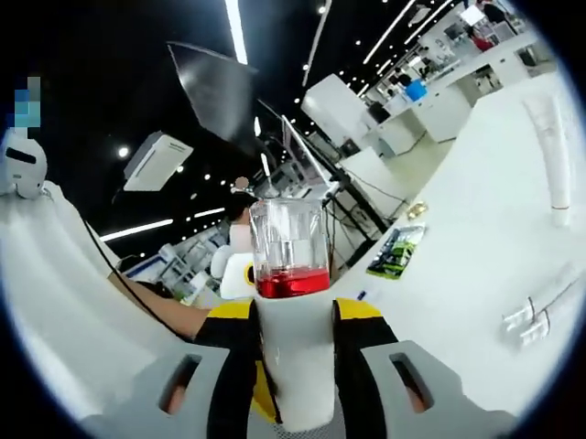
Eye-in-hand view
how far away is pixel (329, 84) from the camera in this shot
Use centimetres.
Around 387.6cm.
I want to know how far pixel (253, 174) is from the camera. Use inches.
200.2in from the camera.
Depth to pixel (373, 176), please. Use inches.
The depth is 74.5in.
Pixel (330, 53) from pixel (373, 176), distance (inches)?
The distance is about 134.8in.
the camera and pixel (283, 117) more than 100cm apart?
No
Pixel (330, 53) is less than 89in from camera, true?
No
